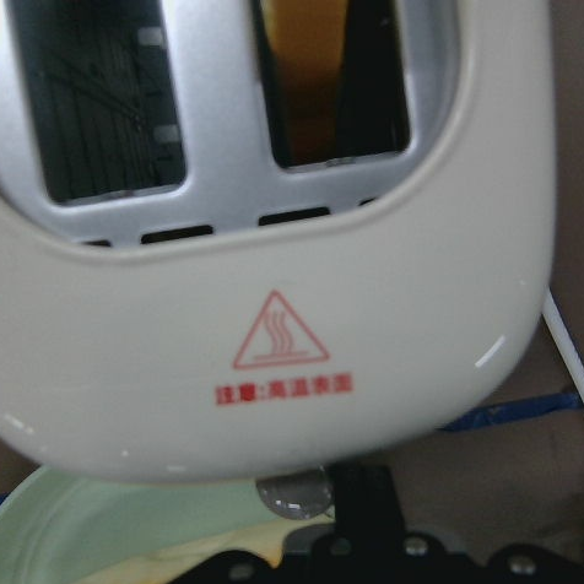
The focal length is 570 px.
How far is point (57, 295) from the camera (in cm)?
10.4
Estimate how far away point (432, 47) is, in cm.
10.3
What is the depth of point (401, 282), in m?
0.105
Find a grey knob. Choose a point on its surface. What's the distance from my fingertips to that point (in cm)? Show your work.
Where the fingertips would meet: pixel (362, 504), depth: about 16.0 cm
Grey knob: pixel (293, 497), depth: about 12.7 cm
Ahead = object depth - fingertip depth = 12.7 - 16.0 = -3.3 cm
Right of the fingertips: about -1.8 cm
Down from the fingertips: about -1.4 cm
Total distance = sqrt(ahead^2 + right^2 + down^2) = sqrt((-3.3)^2 + (-1.8)^2 + (-1.4)^2) = 4.0 cm
